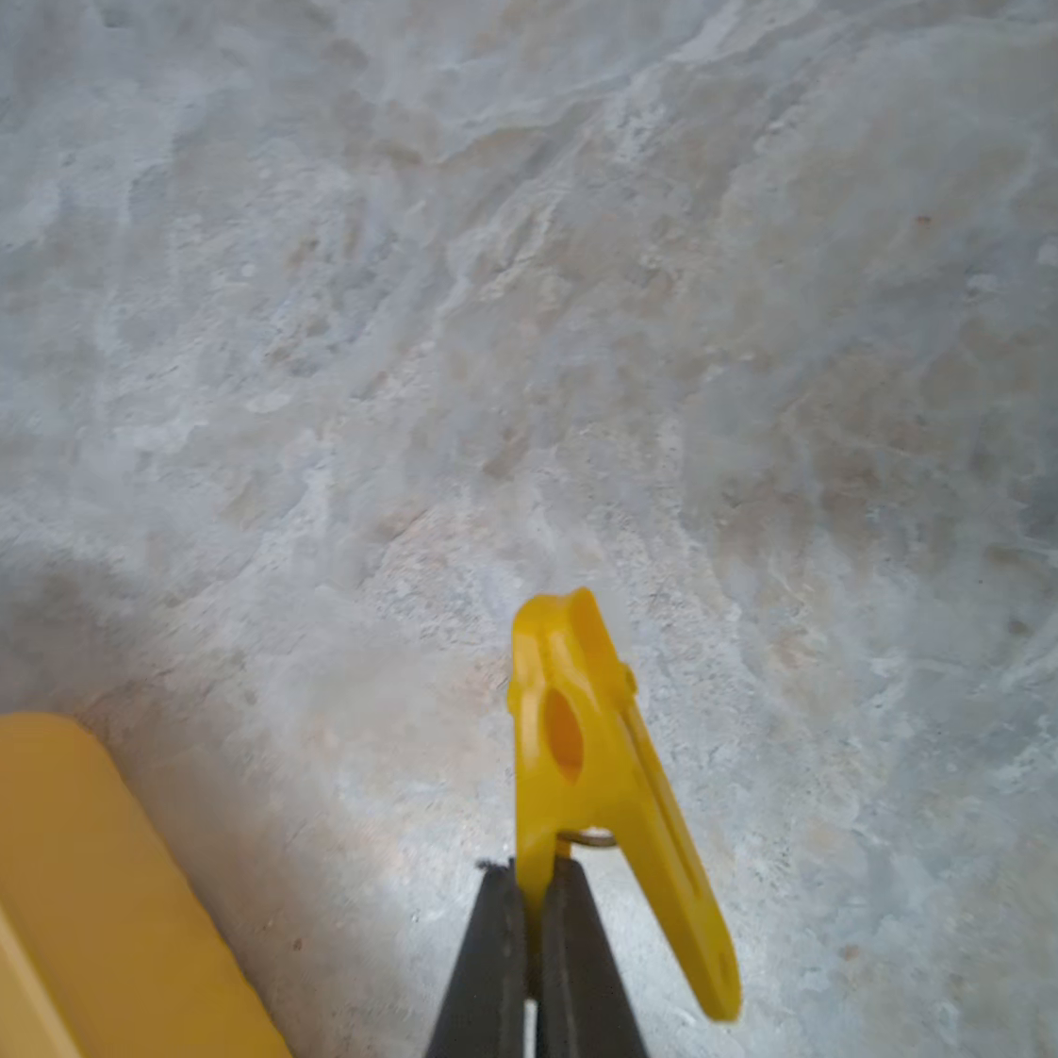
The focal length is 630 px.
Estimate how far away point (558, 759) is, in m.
0.087
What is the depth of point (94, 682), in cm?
24.7
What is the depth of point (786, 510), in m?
0.179
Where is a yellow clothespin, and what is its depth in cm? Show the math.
Pixel: (590, 773)
Endpoints: (516, 851), (672, 794)
Size in the image = sqrt((672 - 516)**2 + (851 - 794)**2) = 166 px
Physical size ~ 2.3 cm
Distance from the camera = focal length * physical size / size in the image = 630 * 2.3 / 166 = 8.7 cm
